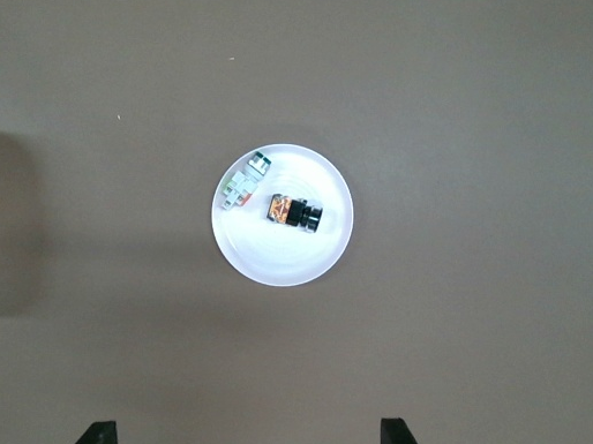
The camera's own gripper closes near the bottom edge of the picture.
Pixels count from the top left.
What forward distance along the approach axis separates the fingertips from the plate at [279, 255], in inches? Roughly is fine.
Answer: About 18 in
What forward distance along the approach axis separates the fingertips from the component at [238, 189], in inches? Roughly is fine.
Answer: About 16 in
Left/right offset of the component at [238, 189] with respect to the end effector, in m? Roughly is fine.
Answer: Left: 0.04 m
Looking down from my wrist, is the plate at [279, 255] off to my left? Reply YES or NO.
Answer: NO
